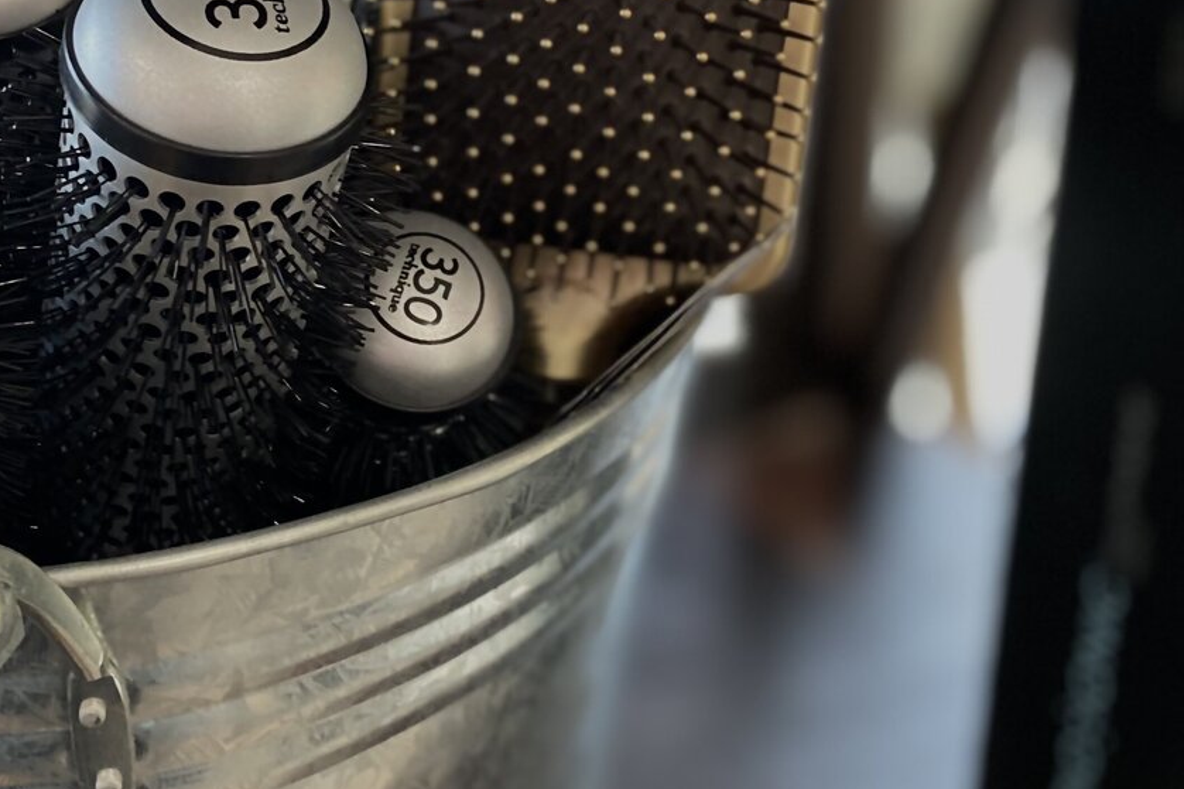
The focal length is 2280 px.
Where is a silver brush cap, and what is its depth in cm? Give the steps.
Pixel: (218, 62)
Edge pixels: (65, 31), (365, 92)
Span in pixels = √((365 - 65)² + (92 - 31)²) = 306 px
Real span ≈ 4.5 cm
Depth = focal length · real span / span in pixels = 2280 · 4.5 / 306 = 33.5 cm
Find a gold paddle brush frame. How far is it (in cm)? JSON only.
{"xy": [588, 273], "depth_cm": 44.3}
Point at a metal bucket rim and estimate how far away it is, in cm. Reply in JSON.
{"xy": [269, 538], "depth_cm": 35.3}
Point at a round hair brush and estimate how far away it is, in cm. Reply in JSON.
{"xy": [199, 226], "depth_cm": 34.9}
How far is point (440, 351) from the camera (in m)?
0.385
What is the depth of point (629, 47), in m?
0.422
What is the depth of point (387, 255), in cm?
38.7
